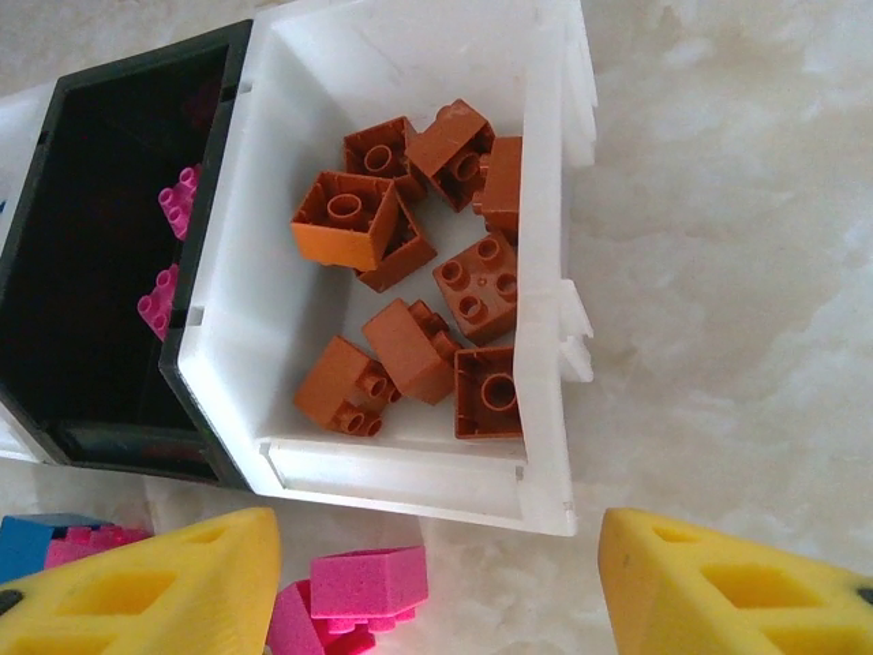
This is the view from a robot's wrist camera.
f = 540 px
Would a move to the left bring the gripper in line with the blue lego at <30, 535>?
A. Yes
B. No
A. Yes
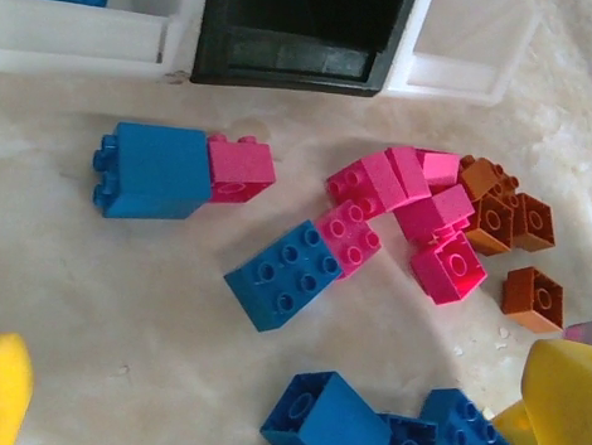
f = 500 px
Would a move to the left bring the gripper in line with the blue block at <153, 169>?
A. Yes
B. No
A. Yes
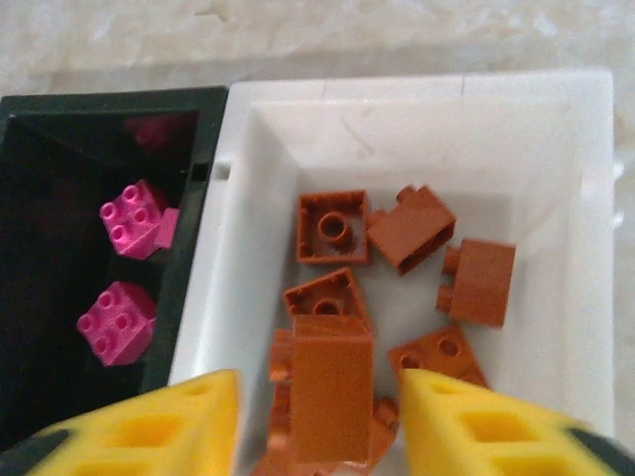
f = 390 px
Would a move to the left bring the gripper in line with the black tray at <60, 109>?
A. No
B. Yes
B. Yes
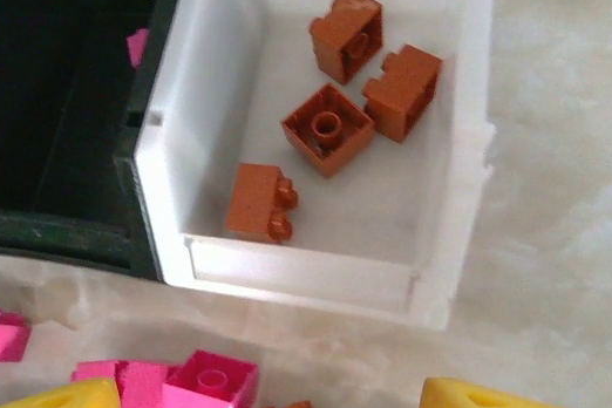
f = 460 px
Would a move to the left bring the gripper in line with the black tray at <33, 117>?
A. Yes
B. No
A. Yes
